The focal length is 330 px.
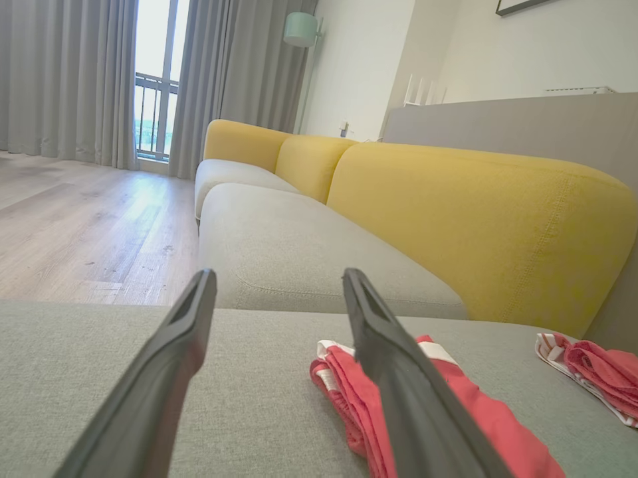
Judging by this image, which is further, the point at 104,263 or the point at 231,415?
the point at 104,263

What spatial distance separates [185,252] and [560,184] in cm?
136.1

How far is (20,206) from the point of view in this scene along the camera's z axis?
4.922 feet

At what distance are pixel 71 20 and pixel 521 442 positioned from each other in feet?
13.023

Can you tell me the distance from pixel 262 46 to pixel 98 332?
3.638 metres

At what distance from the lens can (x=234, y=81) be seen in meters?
3.282

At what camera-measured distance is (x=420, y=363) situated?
72 millimetres

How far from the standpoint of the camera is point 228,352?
0.304 m

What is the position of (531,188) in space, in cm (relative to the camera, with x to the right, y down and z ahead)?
(45.1, -10.8, 75.3)

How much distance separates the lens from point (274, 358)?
12.20 inches

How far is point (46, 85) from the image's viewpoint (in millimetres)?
2684

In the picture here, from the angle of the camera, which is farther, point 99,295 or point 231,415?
point 99,295

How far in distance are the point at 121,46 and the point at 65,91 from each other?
0.678 metres

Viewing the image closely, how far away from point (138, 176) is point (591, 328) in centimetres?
324.2

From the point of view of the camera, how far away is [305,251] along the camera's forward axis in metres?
0.720

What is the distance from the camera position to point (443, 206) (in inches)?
37.48

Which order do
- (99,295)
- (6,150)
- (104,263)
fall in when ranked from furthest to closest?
(6,150), (104,263), (99,295)

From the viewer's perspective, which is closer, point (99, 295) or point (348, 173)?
point (99, 295)

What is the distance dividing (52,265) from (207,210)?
0.593m

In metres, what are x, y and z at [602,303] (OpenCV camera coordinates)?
(0.671, 0.153, 0.829)

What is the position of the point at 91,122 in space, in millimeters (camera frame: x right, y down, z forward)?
(-2210, -1149, 2932)

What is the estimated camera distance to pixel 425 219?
1.012 meters

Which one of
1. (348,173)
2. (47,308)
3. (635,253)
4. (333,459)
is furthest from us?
(348,173)
